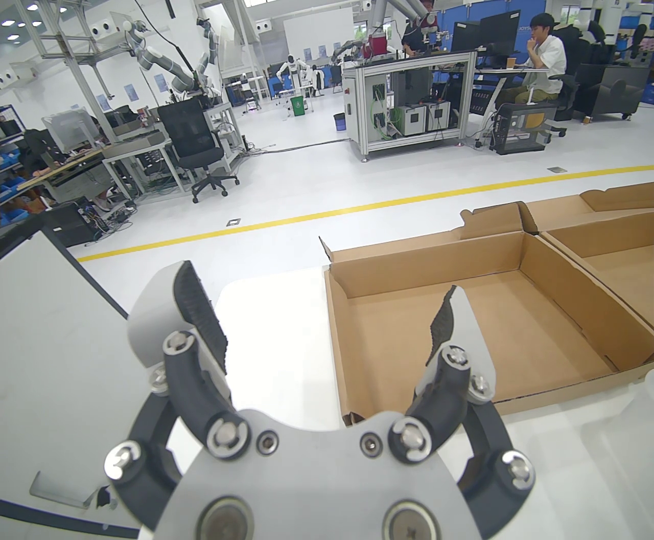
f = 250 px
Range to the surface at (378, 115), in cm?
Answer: The depth is 274.1 centimetres.
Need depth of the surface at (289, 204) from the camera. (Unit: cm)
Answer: Somewhere near 241.5 centimetres.
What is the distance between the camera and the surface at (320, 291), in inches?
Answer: Somewhere near 17.8 inches.
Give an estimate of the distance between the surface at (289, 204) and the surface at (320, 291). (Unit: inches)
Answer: About 83.1 inches, straight-line.
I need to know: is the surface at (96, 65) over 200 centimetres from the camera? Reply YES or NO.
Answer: YES
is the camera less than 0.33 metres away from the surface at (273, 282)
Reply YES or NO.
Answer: NO
